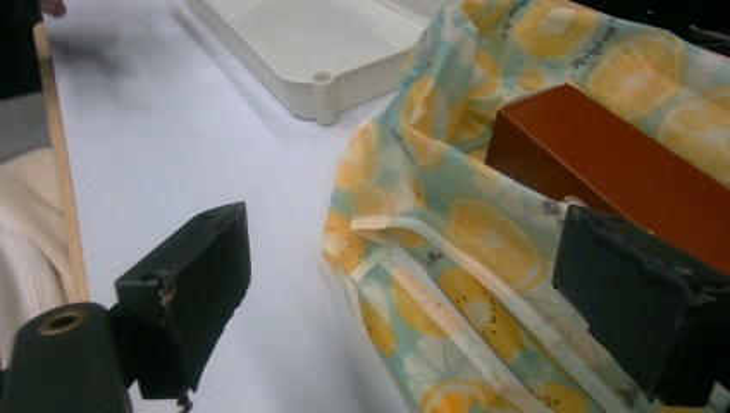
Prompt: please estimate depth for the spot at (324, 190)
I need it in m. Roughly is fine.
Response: Roughly 0.24 metres.

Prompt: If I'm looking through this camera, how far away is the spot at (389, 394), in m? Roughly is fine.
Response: I'd say 0.16 metres.

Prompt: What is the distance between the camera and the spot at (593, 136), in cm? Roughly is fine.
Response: 19 centimetres or so.

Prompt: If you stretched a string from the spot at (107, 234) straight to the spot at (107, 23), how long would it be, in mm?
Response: Roughly 324 millimetres.

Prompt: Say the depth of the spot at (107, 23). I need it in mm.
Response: Around 416 millimetres.

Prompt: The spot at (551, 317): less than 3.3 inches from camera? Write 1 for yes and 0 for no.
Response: 0

